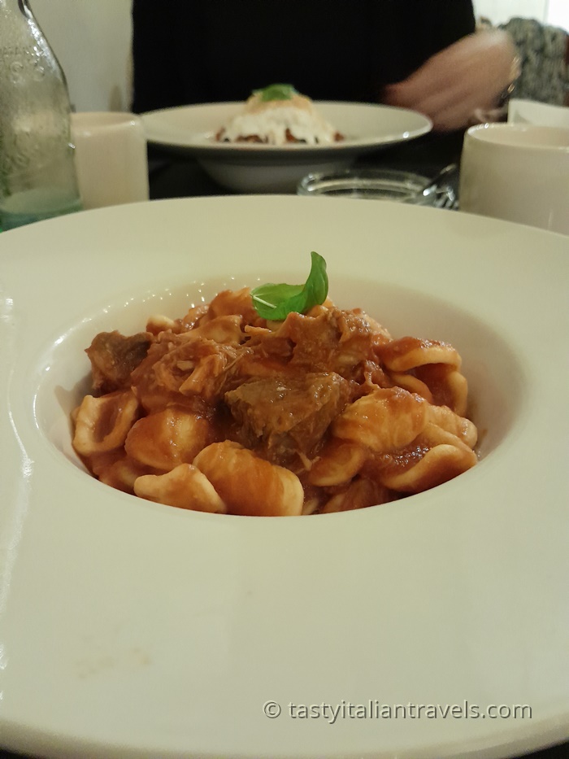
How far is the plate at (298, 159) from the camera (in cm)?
54.7
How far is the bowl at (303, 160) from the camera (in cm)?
54.7
